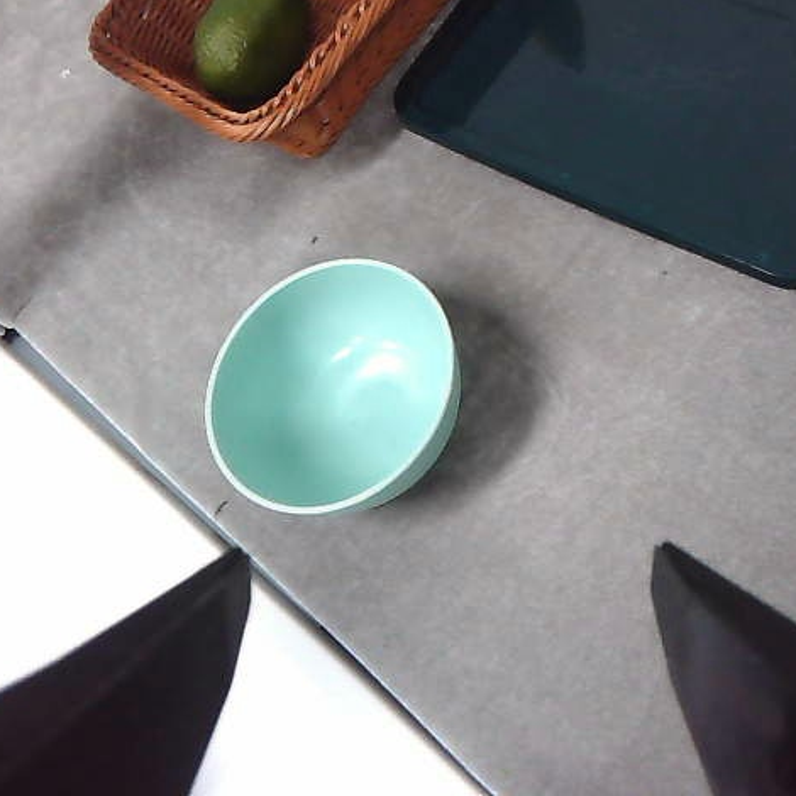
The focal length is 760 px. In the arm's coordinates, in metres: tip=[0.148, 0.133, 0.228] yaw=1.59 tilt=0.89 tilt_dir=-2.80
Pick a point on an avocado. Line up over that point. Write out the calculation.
Avocado: at (249, 36)
Where the gripper would land: (641, 684)
Error right in the picture ≈ -0.173 m
Error up in the picture ≈ 0.342 m
Picture right, in the arm's axes = (cos(yaw), sin(yaw)) = (cos(1.59), sin(1.59)) = (-0.019, 1.000)
Picture up, in the arm's axes = (-sin(yaw), cos(yaw)) = (-1.000, -0.019)
Move = error right · picture right + error up · picture up = -0.173 · (-0.019, 1.000) + 0.342 · (-1.000, -0.019) = (-0.339, -0.179) m
New position = tip + move = (0.148, 0.133) + (-0.339, -0.179) = (-0.191, -0.046) m
Distance to move = √((-0.339)² + (-0.179)²) = 0.383 m
Already lined up (within 0.02 m)? 0.383 ≥ 0.02, so no
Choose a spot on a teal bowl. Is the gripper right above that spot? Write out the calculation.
Teal bowl: at (334, 385)
Where the gripper would land: (641, 684)
Error right in the picture ≈ -0.137 m
Error up in the picture ≈ 0.144 m
Picture right, in the arm's axes = (cos(yaw), sin(yaw)) = (cos(1.59), sin(1.59)) = (-0.019, 1.000)
Picture up, in the arm's axes = (-sin(yaw), cos(yaw)) = (-1.000, -0.019)
Move = error right · picture right + error up · picture up = -0.137 · (-0.019, 1.000) + 0.144 · (-1.000, -0.019) = (-0.141, -0.140) m
New position = tip + move = (0.148, 0.133) + (-0.141, -0.140) = (0.007, -0.007) m
Distance to move = √((-0.141)² + (-0.140)²) = 0.199 m
Lined up (within 0.02 m)? 0.199 ≥ 0.02, so no
